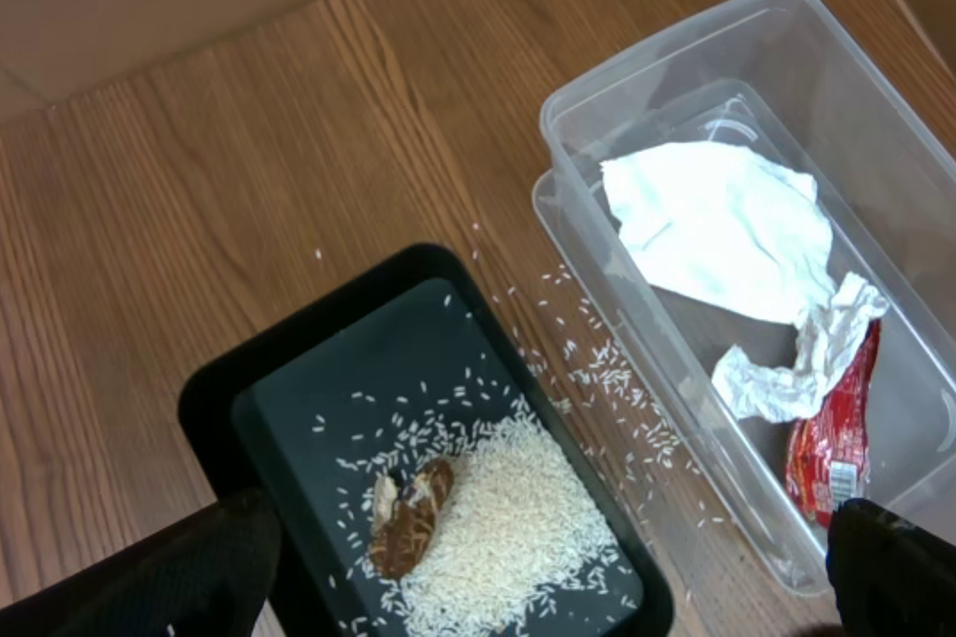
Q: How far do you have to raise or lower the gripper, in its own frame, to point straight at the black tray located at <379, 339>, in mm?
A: Down 110 mm.
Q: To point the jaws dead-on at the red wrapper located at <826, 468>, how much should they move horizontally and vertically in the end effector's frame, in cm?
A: Right 16.7 cm, then down 16.9 cm.
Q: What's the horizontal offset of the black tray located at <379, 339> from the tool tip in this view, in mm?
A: Left 118 mm.
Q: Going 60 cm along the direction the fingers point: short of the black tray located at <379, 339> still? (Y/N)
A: N.
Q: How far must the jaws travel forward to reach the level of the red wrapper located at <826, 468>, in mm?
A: Approx. 210 mm.
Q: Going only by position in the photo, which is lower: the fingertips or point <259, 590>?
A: Point <259, 590>.
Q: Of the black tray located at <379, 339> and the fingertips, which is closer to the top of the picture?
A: The black tray located at <379, 339>.
